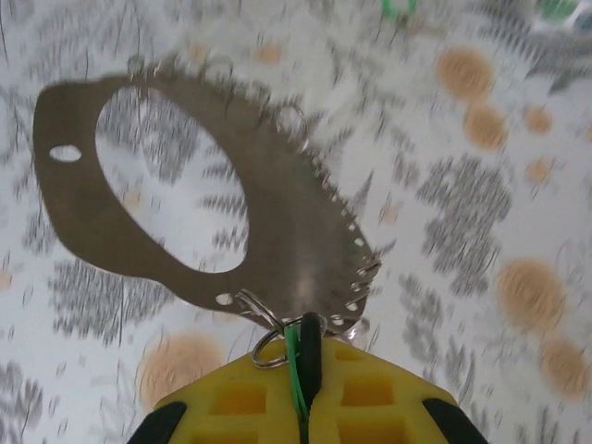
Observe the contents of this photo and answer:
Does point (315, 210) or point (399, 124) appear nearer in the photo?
point (315, 210)

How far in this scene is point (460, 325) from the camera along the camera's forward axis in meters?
0.196

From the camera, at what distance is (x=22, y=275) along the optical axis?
0.177 meters

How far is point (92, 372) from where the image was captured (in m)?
0.170

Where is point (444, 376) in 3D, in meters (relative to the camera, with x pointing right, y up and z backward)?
(0.076, -0.081, -0.187)

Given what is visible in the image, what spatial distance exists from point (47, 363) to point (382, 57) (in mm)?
255

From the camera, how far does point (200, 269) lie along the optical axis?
18.8cm

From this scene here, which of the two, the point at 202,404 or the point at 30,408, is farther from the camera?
the point at 30,408

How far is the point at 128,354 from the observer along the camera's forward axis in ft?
0.569

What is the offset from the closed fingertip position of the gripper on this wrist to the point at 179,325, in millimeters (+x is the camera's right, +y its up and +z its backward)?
(-60, -16, -86)

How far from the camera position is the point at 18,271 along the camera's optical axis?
0.178 metres

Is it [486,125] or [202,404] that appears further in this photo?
[486,125]

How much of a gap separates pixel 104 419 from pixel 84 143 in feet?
0.464

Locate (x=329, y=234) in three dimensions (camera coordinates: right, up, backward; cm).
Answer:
(1.7, -0.7, -20.0)

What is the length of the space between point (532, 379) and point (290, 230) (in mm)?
153

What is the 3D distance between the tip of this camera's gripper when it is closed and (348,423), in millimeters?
36

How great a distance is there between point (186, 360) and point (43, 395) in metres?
0.065

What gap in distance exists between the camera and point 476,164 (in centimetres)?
22.3

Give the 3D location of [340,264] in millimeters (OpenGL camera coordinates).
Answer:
(23, -23, -197)

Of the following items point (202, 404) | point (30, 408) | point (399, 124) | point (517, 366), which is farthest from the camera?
point (399, 124)

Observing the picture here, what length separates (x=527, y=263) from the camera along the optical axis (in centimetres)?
21.0

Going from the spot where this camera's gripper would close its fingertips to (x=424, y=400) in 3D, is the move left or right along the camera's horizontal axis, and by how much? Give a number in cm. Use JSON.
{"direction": "right", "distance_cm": 2.1}

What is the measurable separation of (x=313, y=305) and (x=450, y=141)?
0.133m

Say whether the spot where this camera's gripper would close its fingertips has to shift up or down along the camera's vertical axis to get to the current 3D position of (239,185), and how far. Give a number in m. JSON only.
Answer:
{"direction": "up", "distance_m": 0.056}

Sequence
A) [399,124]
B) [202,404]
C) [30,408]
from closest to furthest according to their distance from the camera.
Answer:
[202,404] < [30,408] < [399,124]

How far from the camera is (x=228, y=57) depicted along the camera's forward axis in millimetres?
223

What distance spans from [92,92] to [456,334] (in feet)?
0.804
